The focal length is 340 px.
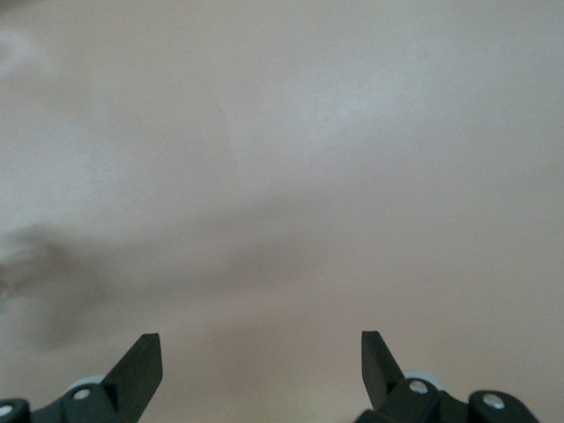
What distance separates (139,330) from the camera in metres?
0.68

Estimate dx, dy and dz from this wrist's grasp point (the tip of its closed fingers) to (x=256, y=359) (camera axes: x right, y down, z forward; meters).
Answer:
(-0.043, 0.232, 0.510)

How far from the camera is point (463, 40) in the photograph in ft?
1.83

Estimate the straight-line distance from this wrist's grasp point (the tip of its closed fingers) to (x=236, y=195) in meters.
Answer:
0.48

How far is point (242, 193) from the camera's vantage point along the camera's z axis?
62.6 centimetres

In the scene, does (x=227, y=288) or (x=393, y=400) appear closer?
(x=393, y=400)

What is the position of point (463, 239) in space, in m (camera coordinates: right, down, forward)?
(0.328, 0.048, 0.620)

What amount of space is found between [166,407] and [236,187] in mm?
485

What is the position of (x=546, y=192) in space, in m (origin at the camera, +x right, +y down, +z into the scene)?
(0.465, -0.036, 0.598)

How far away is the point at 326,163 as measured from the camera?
60.8 centimetres

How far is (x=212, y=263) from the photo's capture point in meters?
0.65

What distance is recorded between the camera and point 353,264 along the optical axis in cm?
63.8

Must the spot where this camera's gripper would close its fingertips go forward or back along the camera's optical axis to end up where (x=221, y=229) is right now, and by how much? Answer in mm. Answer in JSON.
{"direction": "forward", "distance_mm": 475}

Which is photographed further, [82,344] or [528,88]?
[82,344]

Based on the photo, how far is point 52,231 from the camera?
65.2 cm

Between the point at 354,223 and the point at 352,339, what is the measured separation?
23.1 cm

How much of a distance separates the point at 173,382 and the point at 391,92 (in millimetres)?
697

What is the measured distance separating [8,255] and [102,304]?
20.8 centimetres

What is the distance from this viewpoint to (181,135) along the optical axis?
2.013 feet

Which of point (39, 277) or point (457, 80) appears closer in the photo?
point (457, 80)

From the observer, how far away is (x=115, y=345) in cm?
68.2

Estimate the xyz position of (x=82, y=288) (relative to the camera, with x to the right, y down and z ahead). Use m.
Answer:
(-0.399, 0.150, 0.669)

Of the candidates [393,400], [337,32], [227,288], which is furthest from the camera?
[227,288]

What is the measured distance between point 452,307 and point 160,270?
55.8 cm

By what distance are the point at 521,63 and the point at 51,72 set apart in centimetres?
80.5

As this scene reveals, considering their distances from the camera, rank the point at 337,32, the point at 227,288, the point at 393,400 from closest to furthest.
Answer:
the point at 393,400 → the point at 337,32 → the point at 227,288

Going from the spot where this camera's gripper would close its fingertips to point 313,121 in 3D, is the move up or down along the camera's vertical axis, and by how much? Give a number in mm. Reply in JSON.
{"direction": "up", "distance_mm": 220}
